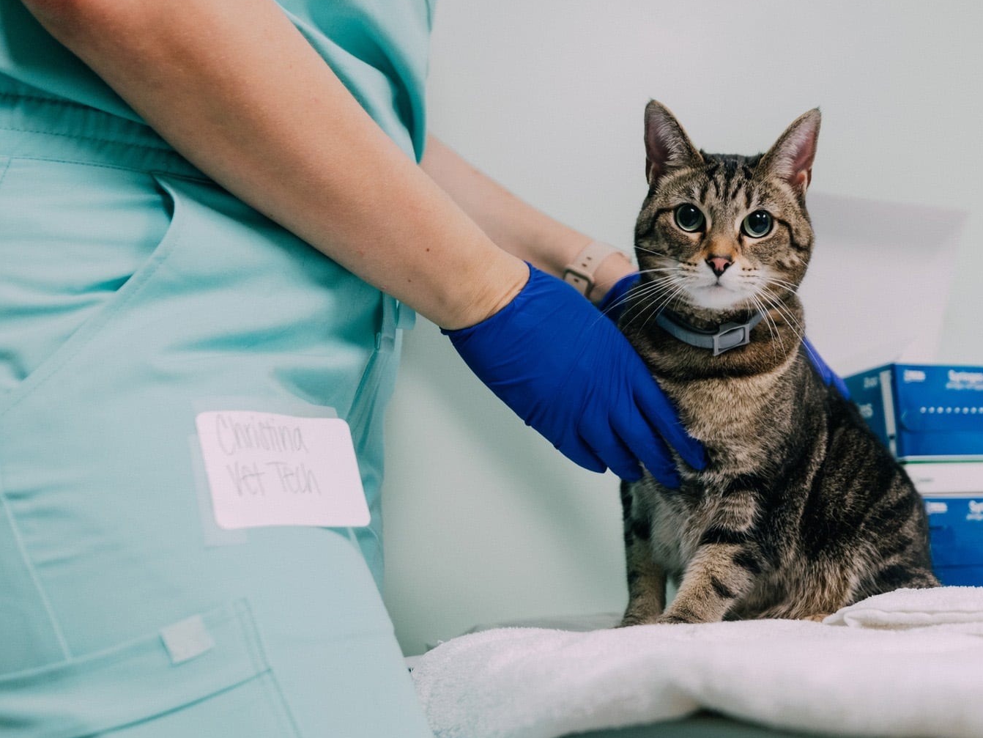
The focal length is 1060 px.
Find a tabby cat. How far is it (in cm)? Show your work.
Location: (749, 403)
Endpoints: (664, 106), (789, 615)
Span in the image = sqrt((789 - 664)^2 + (615 - 106)^2) = 524 px
True span ≈ 41.9 cm
Distance = focal length * true span / span in the image = 1060 * 41.9 / 524 = 84.8 cm
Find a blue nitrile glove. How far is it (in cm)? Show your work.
Location: (576, 382)
Endpoints: (496, 313), (702, 466)
Span in the image = sqrt((702 - 496)^2 + (466 - 313)^2) = 257 px
True span ≈ 18.2 cm
Distance = focal length * true span / span in the image = 1060 * 18.2 / 257 = 75.1 cm
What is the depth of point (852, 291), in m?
1.092
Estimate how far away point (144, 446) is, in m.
0.475
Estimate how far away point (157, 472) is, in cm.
47.4
